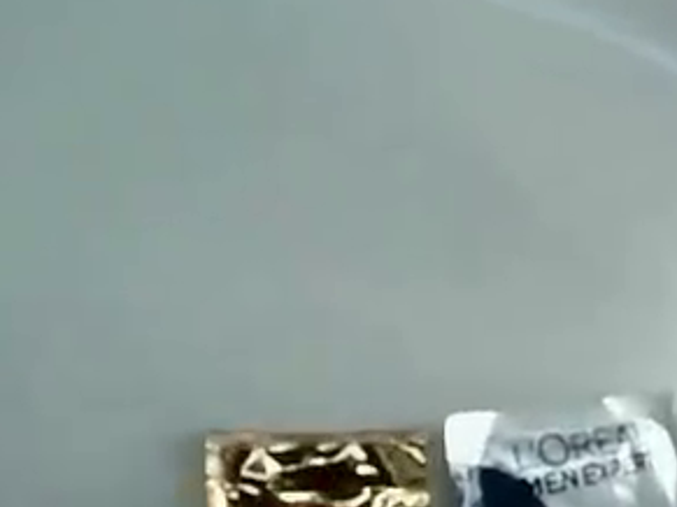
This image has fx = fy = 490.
Query: Which lies at the greater depth: point (101, 108) or point (143, 366)?
Result: point (101, 108)
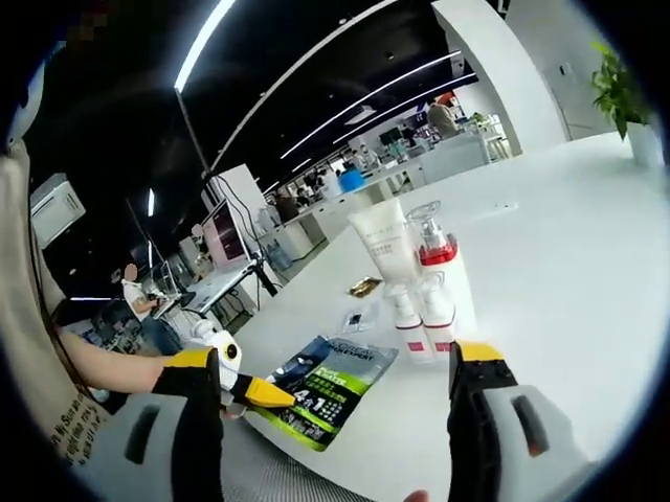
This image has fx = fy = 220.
Query: Which lies at the greater depth: point (356, 156) or point (318, 259)?
Result: point (356, 156)
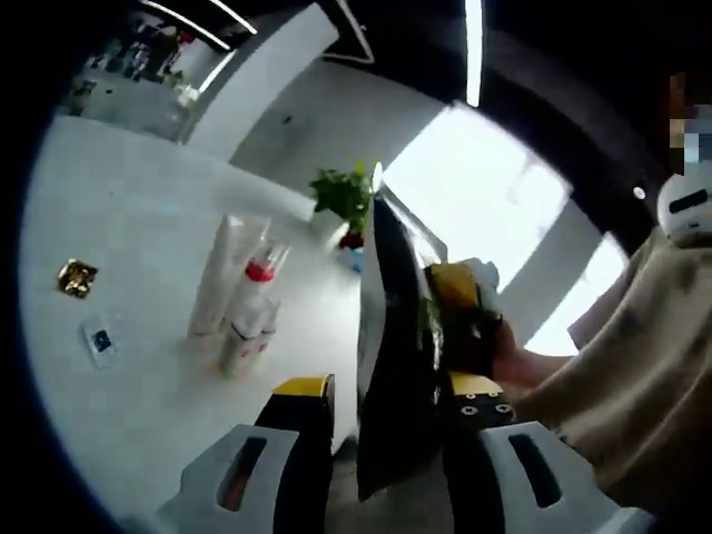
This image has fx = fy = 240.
Query: Which lies at the greater depth: point (289, 348) or point (512, 312)?
Result: point (512, 312)
